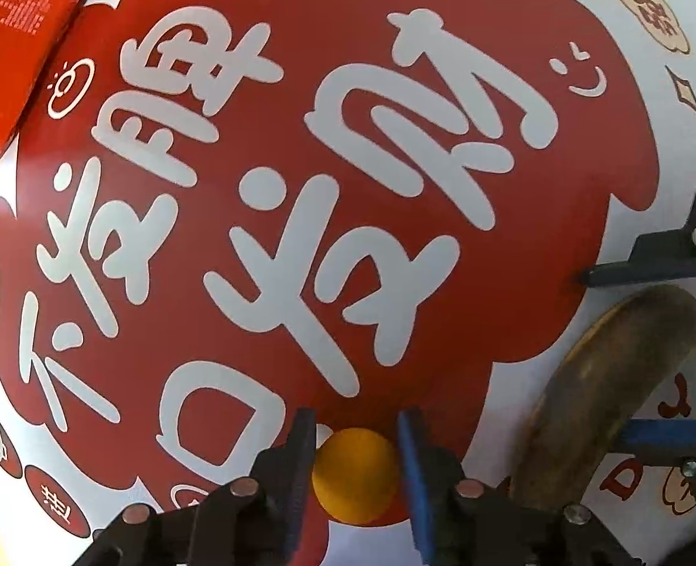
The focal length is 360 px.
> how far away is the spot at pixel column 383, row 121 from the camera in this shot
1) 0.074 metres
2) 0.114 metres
2) 0.114 metres
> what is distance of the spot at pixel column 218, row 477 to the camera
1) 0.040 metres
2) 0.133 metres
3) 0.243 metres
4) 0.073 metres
2) 0.133 metres
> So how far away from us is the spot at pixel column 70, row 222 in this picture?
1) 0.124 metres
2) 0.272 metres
1) 0.124 metres
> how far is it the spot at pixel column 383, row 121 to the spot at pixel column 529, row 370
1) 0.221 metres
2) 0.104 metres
2) 0.104 metres
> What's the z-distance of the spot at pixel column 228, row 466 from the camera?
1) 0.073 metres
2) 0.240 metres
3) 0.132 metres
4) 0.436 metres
3) 0.132 metres
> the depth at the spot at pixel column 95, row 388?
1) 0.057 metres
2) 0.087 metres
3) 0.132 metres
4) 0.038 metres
3) 0.132 metres
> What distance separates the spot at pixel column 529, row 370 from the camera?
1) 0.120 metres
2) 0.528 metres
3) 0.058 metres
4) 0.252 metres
1) 0.120 metres
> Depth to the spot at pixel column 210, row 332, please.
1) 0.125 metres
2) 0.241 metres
1) 0.125 metres
